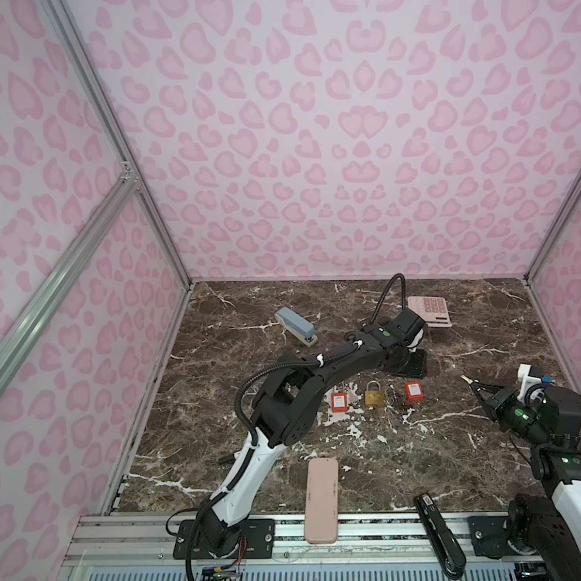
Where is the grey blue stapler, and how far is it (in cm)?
(300, 328), 103.3 cm
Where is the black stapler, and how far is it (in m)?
(447, 547), 0.692 m
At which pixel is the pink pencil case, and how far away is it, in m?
(322, 478), 0.804 m
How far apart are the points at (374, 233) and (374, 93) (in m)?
0.392
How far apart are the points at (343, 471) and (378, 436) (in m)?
0.119
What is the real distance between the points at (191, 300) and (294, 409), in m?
0.782
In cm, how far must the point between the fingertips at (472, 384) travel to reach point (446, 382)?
17.5
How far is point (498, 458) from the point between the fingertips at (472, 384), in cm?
20.5
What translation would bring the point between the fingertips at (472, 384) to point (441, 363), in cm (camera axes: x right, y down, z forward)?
-0.9, -1.5, 21.2
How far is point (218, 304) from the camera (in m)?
1.167
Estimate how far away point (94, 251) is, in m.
0.779
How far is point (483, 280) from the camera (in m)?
1.233
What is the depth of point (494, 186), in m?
1.020
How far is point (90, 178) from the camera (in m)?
0.818
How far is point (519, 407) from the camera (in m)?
0.706
